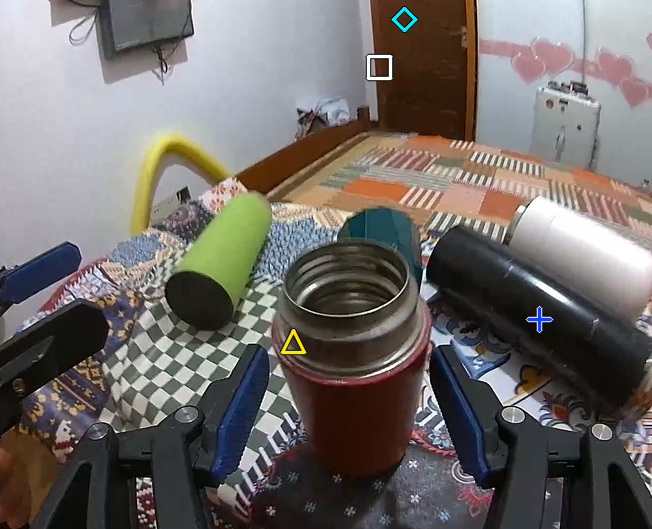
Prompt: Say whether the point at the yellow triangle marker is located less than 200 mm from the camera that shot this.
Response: yep

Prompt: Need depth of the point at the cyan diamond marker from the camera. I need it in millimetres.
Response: 2038 mm

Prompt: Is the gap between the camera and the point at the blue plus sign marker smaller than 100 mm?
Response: nope

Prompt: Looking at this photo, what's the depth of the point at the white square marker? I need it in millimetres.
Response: 2423 mm

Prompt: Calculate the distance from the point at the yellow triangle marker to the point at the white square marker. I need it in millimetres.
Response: 2949 mm

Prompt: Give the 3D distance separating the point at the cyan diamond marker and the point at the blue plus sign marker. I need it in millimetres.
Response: 2827 mm

